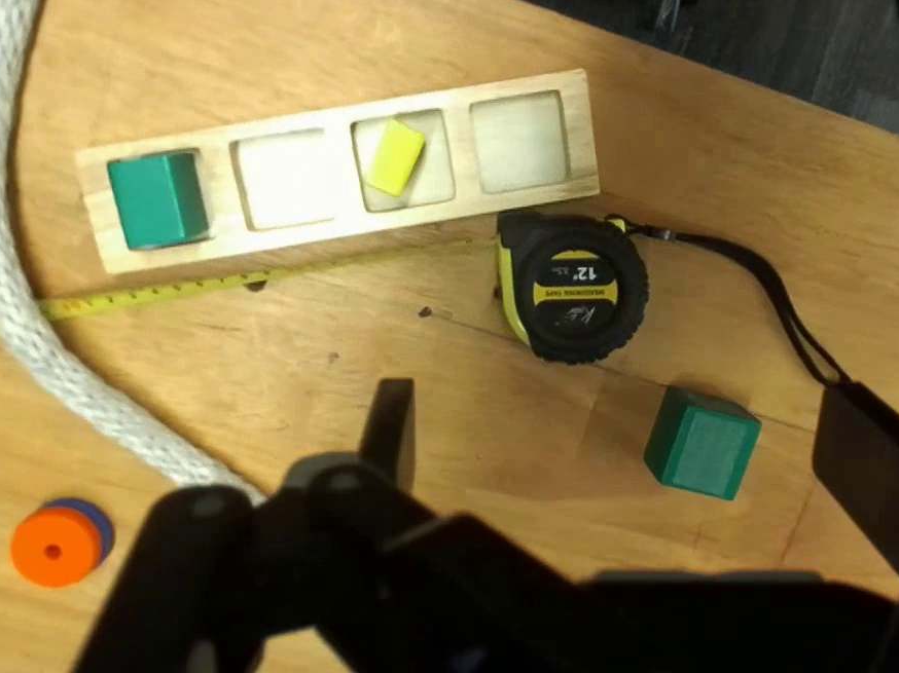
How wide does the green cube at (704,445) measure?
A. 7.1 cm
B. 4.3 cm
B.
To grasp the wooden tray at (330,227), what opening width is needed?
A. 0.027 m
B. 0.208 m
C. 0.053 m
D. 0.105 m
C.
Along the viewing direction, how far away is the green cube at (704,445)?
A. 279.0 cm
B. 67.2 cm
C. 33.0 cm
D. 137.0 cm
C.
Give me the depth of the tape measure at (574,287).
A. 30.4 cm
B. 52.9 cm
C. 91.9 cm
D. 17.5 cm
A.
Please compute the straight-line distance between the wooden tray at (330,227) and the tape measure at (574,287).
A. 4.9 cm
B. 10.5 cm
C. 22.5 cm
B.
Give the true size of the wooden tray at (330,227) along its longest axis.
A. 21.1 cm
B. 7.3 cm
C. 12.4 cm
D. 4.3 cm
A.
